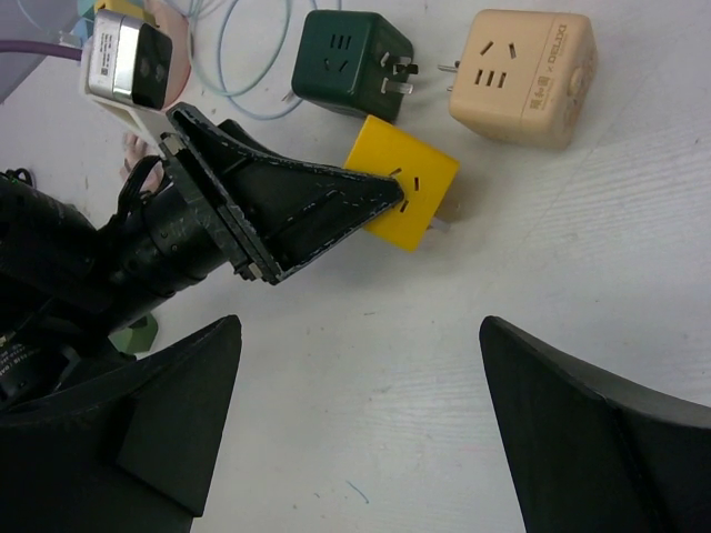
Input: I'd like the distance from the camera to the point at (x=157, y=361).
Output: 101 mm
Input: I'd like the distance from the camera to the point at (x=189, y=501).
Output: 106 mm
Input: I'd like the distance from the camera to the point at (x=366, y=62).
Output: 262 mm
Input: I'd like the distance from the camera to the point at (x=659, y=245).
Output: 232 mm
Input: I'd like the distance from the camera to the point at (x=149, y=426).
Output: 87 mm
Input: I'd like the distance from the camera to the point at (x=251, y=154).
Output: 213 mm
